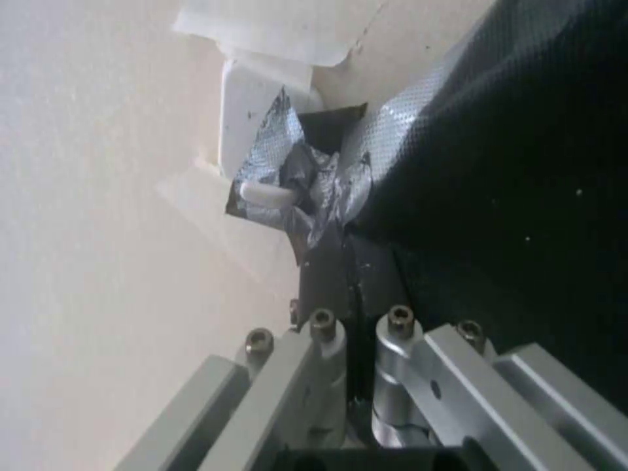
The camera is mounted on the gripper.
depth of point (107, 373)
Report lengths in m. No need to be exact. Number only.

0.30

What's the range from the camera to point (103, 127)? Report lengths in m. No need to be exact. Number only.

0.19

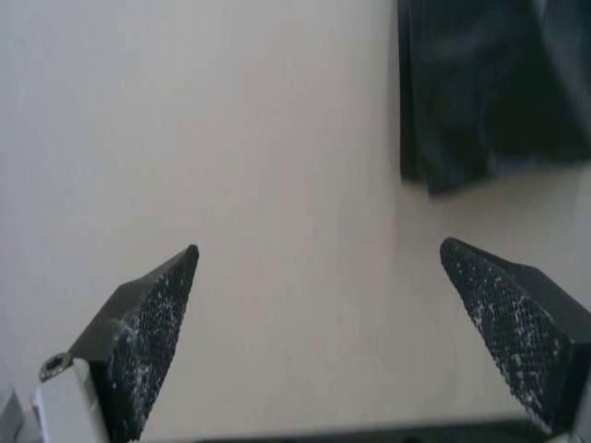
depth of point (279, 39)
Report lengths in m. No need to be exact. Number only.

0.39

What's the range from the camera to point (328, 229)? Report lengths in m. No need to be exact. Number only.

0.46

